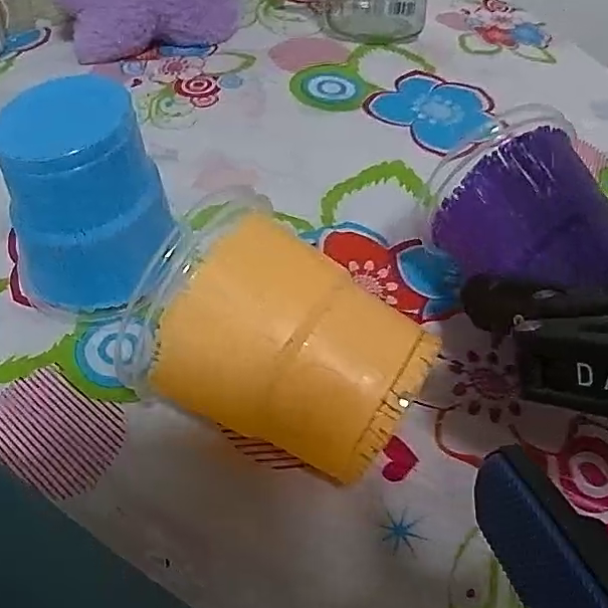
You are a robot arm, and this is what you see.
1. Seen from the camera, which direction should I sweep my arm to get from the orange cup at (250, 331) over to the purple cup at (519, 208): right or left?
right
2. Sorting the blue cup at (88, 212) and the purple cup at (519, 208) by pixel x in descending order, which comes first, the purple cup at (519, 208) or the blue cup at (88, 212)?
the purple cup
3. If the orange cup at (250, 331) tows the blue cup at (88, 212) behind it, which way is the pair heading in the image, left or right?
right
